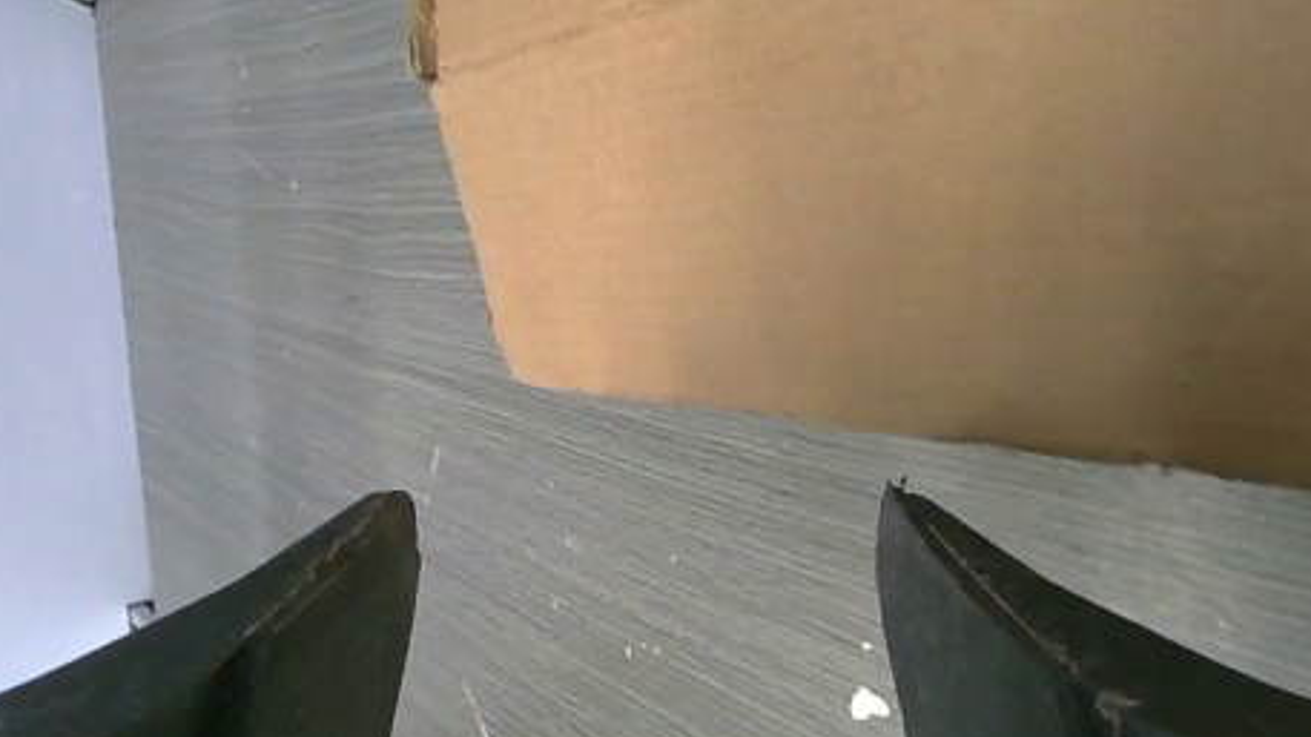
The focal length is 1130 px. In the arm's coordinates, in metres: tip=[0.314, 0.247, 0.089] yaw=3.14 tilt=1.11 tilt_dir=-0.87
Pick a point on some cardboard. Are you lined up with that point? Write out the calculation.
Cardboard: at (1065, 64)
Going straight down, the gripper lands at: (991, 446)
Error right in the picture: about 0.052 m
Error up in the picture: about 0.053 m
Picture right, in the arm's axes = (cos(yaw), sin(yaw)) = (cos(3.14), sin(3.14)) = (-1.000, 0.002)
Picture up, in the arm's axes = (-sin(yaw), cos(yaw)) = (-0.002, -1.000)
Move = error right * picture right + error up * picture up = 0.052 * (-1.000, 0.002) + 0.053 * (-0.002, -1.000) = (-0.052, -0.053) m
Goal = tip + move = (0.314, 0.247) + (-0.052, -0.053) = (0.262, 0.194) m
Length of the move = sqrt((-0.052)^2 + (-0.053)^2) = 0.074 m
Lined up (within 0.02 m)? 0.074 >= 0.02, so no
